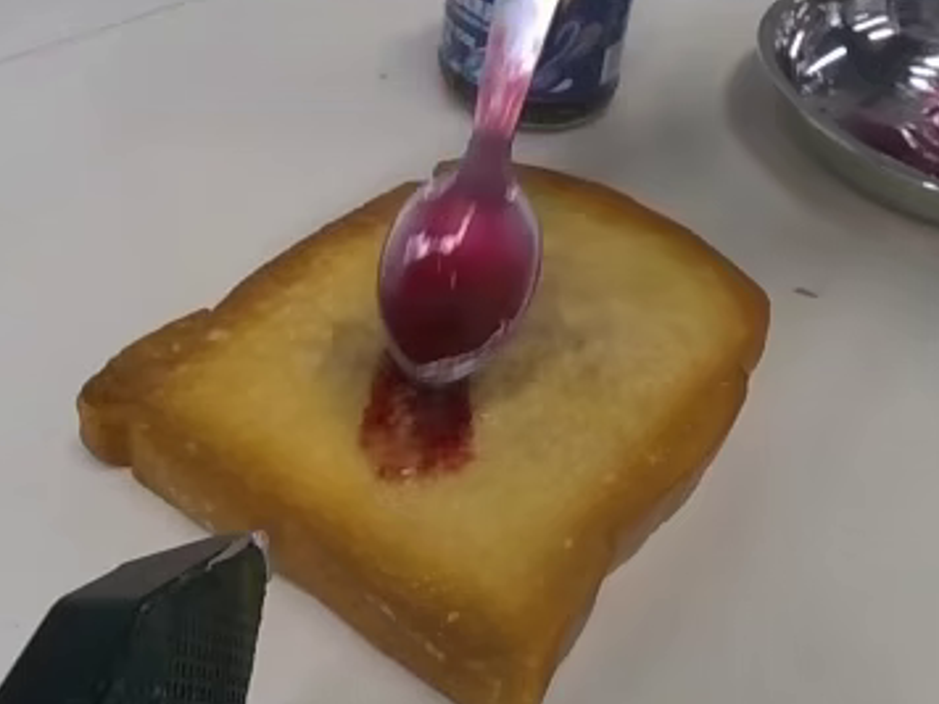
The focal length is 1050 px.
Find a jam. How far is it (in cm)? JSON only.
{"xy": [418, 428], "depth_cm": 21.0}
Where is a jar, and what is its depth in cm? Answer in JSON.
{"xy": [576, 77], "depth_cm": 31.1}
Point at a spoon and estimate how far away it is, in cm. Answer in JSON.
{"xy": [457, 262], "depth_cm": 19.6}
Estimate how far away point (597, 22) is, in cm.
30.0
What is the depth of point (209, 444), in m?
0.203
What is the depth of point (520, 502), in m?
0.201
